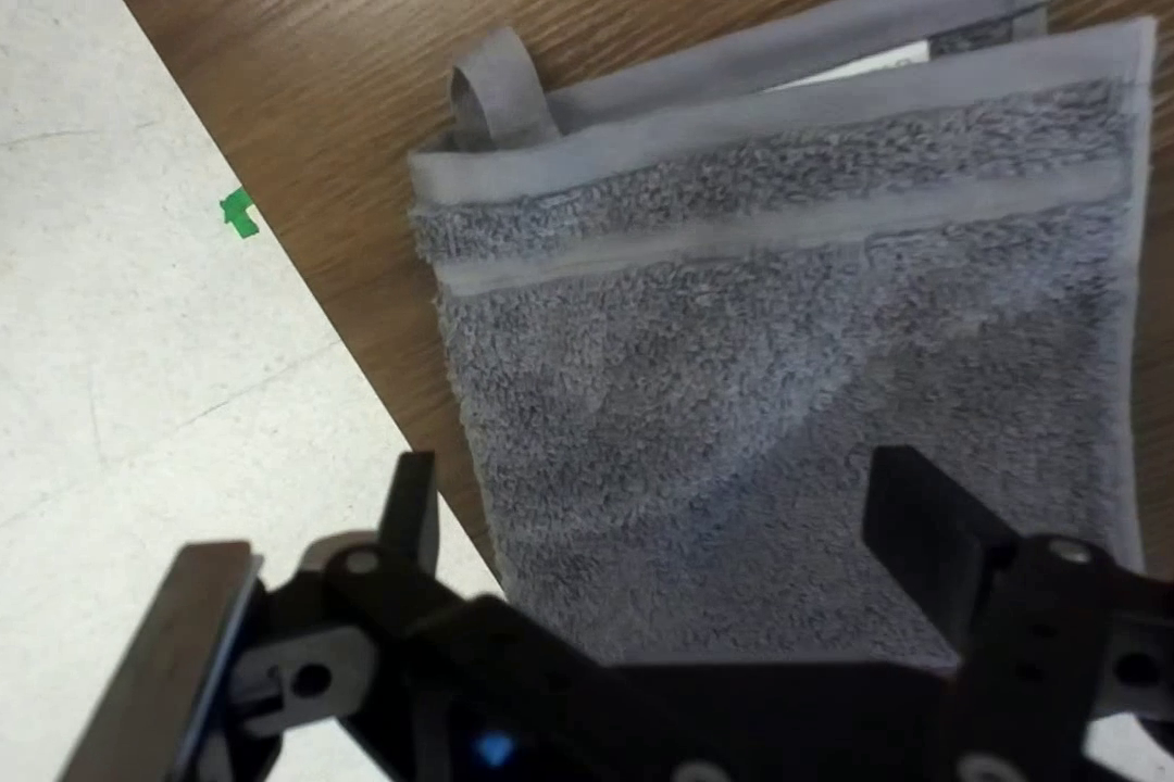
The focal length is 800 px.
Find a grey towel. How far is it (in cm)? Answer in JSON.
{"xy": [775, 280], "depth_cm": 20.3}
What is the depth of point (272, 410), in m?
1.076
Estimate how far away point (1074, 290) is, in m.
0.190
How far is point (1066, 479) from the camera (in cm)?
20.8
